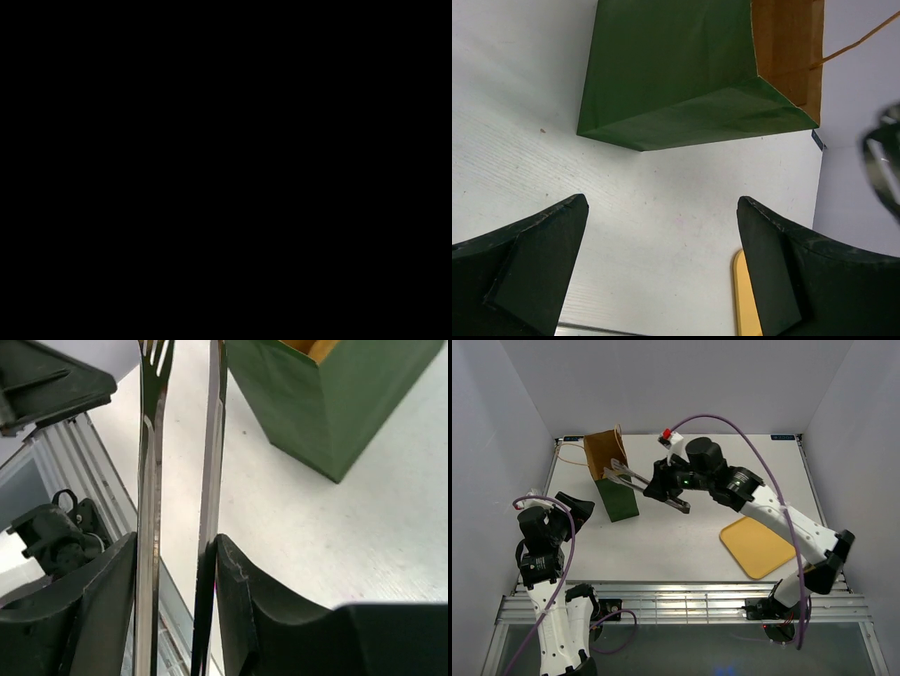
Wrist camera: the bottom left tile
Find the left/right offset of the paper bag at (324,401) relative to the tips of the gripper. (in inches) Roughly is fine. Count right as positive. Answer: +4
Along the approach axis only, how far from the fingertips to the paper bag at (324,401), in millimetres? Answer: 135
